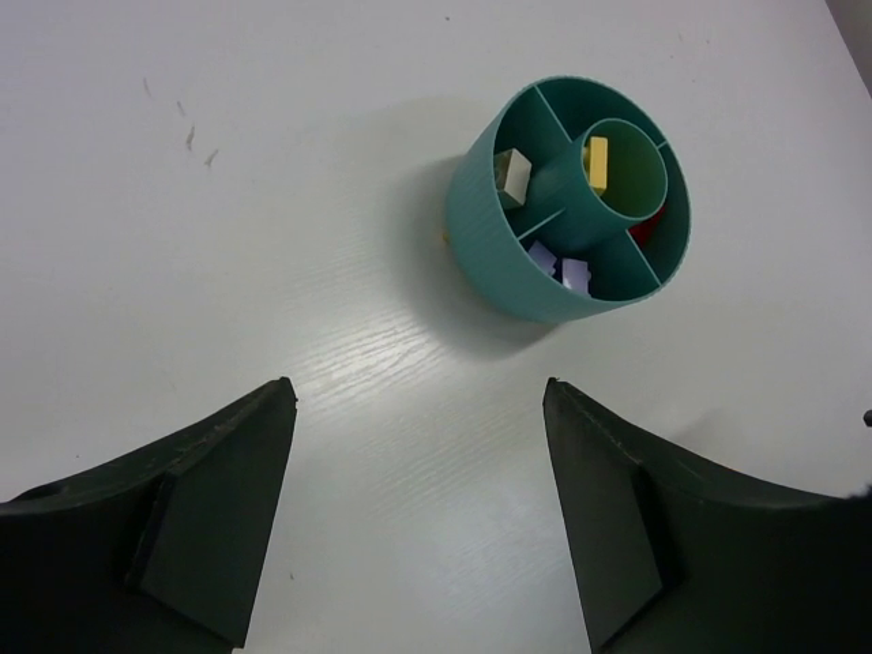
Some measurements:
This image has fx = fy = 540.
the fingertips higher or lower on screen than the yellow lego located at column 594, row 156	lower
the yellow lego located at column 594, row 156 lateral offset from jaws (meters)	0.09 to the right
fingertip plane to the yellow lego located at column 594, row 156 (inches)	7
